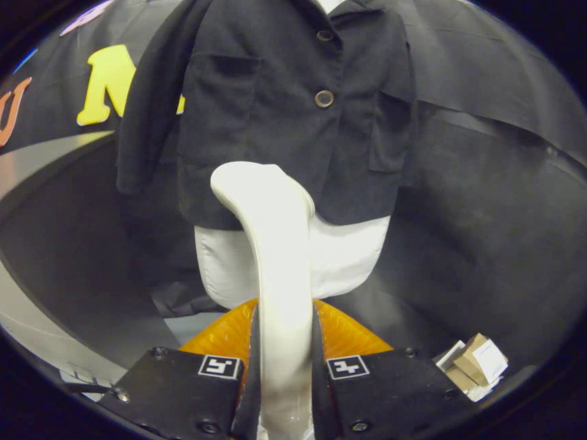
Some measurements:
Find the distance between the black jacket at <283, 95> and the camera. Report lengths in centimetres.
21.7 centimetres
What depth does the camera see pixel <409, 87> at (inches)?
10.5 inches
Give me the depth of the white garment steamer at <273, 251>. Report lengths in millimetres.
124 millimetres
